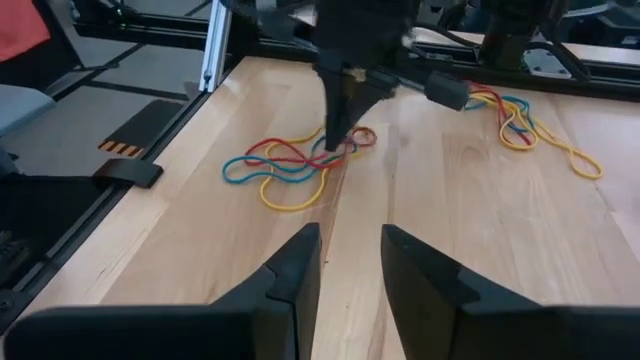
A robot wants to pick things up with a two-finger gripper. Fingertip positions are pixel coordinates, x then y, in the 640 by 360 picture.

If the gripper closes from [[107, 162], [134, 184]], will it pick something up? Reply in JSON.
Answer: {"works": false, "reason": "finger_hits_object"}

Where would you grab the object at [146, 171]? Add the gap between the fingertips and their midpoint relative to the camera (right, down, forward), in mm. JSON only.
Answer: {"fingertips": [[112, 192], [143, 157]], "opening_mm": 48, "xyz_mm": [-178, -6, 296]}

